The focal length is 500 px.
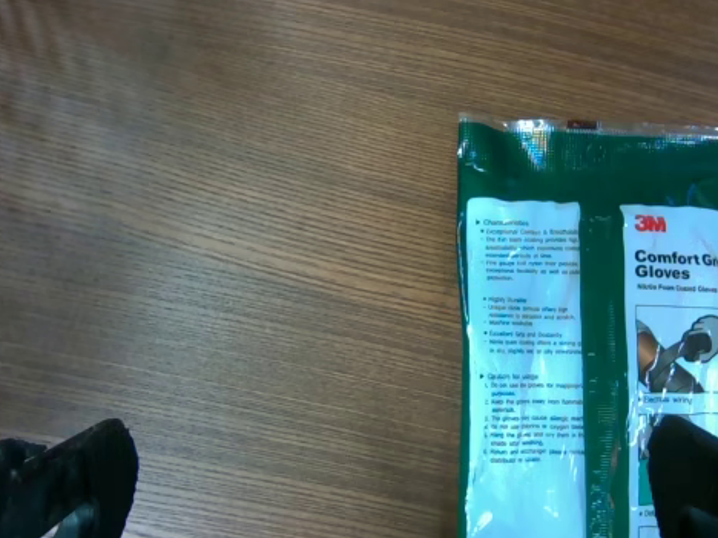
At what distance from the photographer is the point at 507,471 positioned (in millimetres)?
207

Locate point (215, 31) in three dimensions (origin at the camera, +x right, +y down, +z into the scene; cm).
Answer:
(-7.1, -11.8, 25.3)

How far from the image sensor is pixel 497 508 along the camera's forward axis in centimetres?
20.6

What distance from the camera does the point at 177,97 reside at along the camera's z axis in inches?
9.78

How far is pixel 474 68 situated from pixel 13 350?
255mm

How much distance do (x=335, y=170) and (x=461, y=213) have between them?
0.064 metres

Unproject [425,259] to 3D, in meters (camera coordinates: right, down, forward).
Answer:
(0.032, -0.004, 0.236)

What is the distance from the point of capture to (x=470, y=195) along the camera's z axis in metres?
0.232

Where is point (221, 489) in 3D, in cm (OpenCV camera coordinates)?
(-6.1, 9.8, 22.5)

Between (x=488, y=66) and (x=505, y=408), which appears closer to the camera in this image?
(x=505, y=408)

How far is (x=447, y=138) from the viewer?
0.798ft

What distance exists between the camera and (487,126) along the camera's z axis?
0.794 feet

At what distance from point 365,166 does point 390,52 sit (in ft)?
0.199

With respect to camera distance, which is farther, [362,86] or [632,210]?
[362,86]

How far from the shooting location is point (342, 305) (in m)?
0.234

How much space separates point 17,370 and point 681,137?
13.21 inches

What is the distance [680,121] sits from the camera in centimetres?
24.2

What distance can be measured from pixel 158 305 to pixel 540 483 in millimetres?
187

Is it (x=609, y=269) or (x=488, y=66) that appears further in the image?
(x=488, y=66)

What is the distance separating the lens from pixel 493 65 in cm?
24.8

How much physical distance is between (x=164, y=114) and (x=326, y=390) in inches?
6.03
